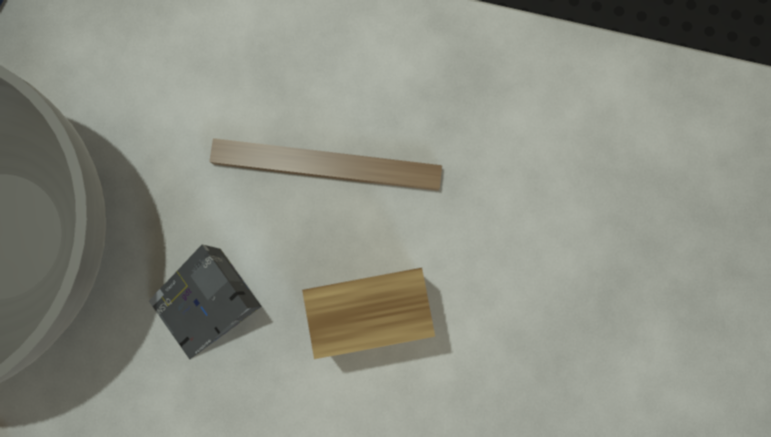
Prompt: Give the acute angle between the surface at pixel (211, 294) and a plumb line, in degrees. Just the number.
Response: 52

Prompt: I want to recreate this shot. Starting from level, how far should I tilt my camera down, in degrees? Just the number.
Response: 84

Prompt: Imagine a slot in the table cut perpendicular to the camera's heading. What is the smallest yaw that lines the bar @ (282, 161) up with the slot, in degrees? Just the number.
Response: 7

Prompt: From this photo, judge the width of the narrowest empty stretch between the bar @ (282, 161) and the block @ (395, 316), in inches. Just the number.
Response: 1.8

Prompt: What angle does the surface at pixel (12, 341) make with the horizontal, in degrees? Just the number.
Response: 51

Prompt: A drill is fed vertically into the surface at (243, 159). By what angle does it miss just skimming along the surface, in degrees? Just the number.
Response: 90

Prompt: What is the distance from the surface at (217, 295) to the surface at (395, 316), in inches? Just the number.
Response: 3.8

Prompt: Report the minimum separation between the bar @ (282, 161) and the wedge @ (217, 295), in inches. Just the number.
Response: 1.9

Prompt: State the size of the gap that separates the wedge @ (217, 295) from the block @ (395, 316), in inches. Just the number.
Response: 1.2

